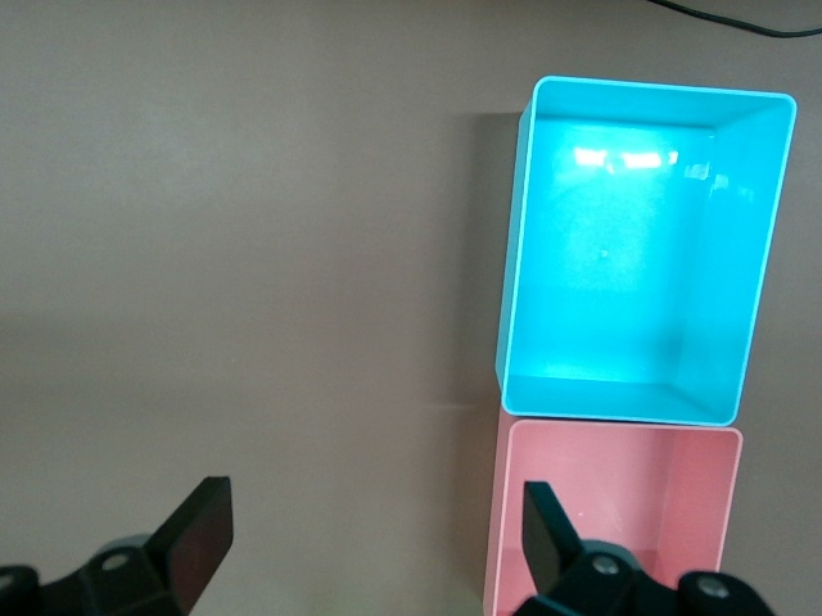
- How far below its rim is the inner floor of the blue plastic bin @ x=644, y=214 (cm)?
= 10.2
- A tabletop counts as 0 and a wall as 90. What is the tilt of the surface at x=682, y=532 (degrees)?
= 89
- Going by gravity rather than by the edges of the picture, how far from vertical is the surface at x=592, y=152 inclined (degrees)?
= 89
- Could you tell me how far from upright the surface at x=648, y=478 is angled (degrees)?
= 89
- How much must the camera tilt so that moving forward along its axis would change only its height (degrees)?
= 10
